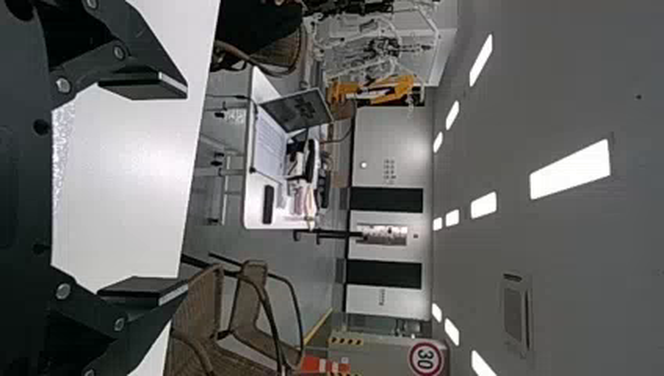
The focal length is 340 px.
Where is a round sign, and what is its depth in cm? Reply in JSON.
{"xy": [425, 356], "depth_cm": 431.3}
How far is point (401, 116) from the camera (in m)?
8.467
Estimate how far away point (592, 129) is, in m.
2.553
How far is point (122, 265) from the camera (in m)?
0.484
